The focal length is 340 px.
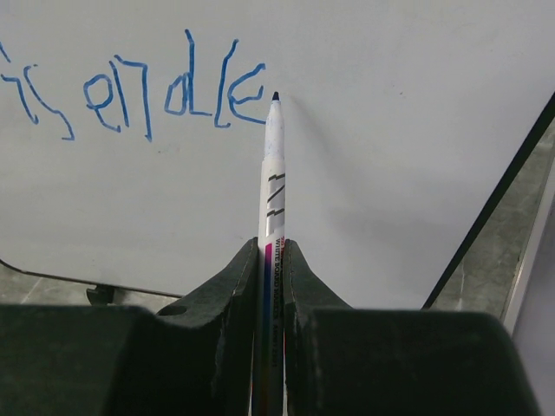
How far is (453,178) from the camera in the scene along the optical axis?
18.3cm

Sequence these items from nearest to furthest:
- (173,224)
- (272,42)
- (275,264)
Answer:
1. (275,264)
2. (272,42)
3. (173,224)

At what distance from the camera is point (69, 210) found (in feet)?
0.868

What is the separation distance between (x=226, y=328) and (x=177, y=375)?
0.020m

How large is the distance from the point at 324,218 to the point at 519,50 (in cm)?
13.2

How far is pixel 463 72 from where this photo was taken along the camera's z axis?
0.470 feet

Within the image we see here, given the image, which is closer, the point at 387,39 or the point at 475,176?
the point at 387,39

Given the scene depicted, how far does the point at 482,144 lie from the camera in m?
0.165

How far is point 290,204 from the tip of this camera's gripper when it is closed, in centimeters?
7.3

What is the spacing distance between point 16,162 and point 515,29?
0.296 m

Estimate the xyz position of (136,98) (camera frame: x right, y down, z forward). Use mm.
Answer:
(-78, -57, 179)

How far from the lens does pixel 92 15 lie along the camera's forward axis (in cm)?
15.2

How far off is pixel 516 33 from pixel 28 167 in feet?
0.955

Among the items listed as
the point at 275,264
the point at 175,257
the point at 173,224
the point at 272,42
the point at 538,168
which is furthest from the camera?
the point at 538,168

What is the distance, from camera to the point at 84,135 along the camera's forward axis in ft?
0.671

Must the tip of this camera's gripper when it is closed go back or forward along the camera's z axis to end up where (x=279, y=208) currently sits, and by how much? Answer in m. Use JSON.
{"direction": "back", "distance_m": 0.018}

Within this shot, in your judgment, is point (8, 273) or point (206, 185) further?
point (8, 273)

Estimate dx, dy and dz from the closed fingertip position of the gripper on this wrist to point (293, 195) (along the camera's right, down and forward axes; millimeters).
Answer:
(11, -25, 63)

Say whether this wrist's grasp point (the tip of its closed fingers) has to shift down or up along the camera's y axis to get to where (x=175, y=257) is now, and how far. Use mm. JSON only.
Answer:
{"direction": "down", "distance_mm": 26}

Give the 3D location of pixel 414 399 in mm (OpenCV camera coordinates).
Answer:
(11, 16, 28)

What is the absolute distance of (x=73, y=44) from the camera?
0.163 m

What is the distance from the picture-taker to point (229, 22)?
145mm

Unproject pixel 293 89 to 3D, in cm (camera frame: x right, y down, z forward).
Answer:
(0.4, -5.5, 16.1)

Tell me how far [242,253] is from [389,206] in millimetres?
111

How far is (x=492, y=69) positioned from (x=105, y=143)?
0.208 meters

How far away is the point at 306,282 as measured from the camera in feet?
0.326

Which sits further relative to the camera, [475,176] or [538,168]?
[538,168]
